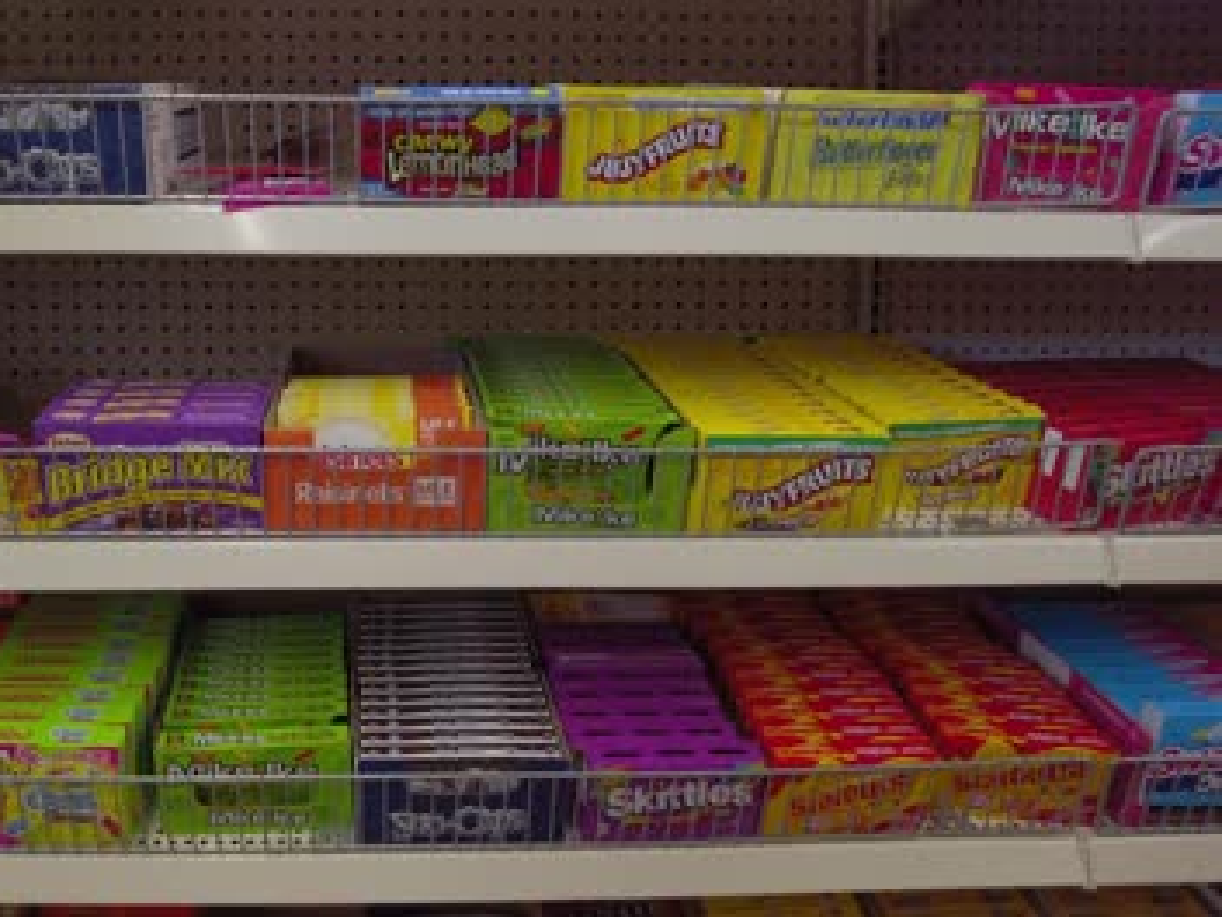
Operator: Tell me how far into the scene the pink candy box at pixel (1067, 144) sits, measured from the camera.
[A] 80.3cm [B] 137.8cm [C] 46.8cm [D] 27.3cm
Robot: [B]
